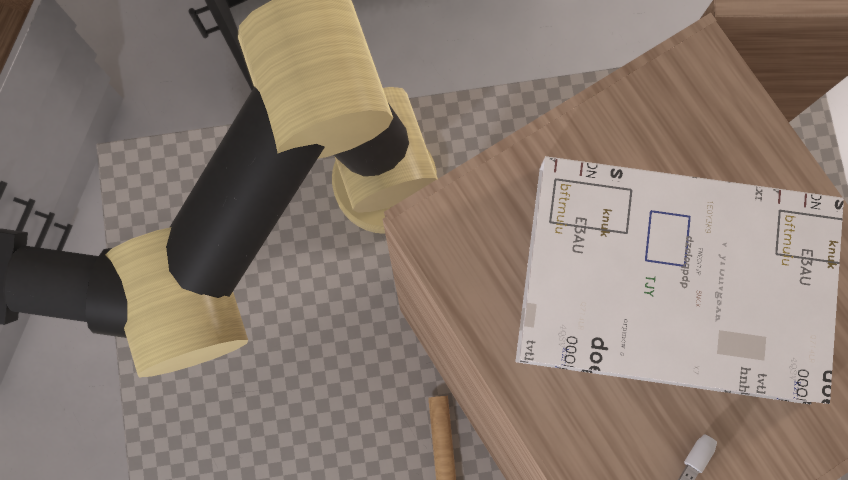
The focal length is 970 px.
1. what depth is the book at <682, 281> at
0.63 m
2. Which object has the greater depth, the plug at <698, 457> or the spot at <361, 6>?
the spot at <361, 6>
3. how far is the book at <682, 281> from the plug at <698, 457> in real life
0.11 m
